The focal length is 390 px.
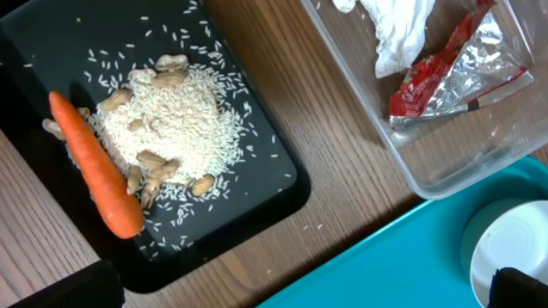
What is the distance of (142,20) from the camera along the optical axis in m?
0.33

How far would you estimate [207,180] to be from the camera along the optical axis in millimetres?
355

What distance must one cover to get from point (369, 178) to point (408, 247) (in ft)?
0.27

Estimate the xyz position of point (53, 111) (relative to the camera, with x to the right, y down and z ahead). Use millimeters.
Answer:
(-178, -35, 329)

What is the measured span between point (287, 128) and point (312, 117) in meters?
0.03

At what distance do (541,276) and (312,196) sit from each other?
9.57 inches

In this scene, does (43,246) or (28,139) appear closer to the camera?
(28,139)

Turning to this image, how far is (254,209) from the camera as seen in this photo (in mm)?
365

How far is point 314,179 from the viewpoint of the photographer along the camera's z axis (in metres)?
0.36

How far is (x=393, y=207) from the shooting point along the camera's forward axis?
36.6 cm

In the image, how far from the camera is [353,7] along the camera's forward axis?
1.064 ft

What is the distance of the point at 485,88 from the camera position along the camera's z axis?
1.000ft

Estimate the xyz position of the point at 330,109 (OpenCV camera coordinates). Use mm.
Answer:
(51, -40, 347)

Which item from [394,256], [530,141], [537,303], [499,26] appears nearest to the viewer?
[537,303]

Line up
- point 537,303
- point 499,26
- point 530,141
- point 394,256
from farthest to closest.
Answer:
point 394,256
point 499,26
point 530,141
point 537,303

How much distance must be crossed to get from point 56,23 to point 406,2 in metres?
0.29

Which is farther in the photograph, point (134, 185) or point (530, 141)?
point (134, 185)

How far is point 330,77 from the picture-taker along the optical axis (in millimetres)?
341

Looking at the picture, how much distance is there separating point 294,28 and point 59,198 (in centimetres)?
24.0

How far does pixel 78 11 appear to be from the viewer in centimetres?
33.0

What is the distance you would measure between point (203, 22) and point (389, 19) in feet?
0.51

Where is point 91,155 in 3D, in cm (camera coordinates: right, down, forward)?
(-15.0, 0.1, 33.3)
